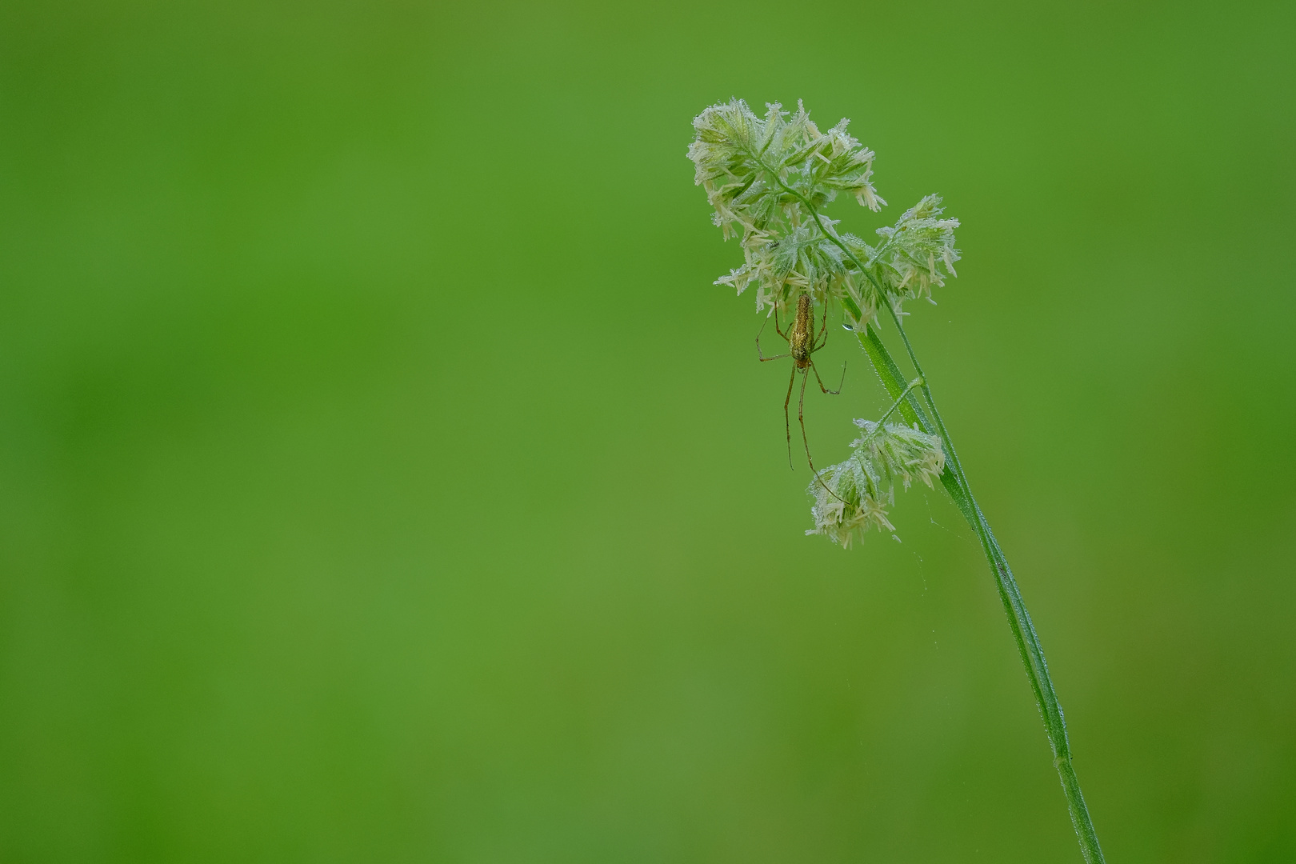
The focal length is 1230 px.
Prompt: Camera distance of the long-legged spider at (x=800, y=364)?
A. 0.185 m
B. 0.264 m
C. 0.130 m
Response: A

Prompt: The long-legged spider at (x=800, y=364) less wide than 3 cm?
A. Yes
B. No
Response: A

